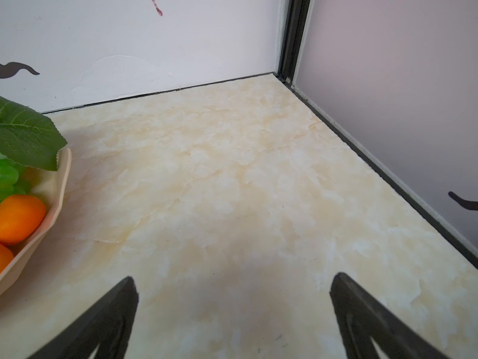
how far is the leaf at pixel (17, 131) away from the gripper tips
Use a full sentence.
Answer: Distance from the claw tips to the leaf at pixel (17, 131) is estimated at 8.5 inches.
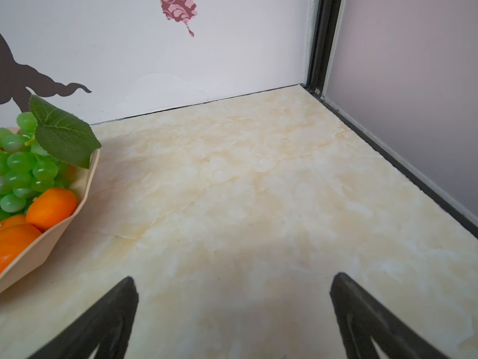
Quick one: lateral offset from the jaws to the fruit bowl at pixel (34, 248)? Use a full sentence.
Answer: Laterally, the fruit bowl at pixel (34, 248) lies away from the gripper tips by 6.1 inches left.
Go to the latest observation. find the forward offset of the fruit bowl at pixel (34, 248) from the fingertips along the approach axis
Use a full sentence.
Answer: The forward offset of the fruit bowl at pixel (34, 248) from the gripper's fingertips along the approach axis is 2.0 inches.
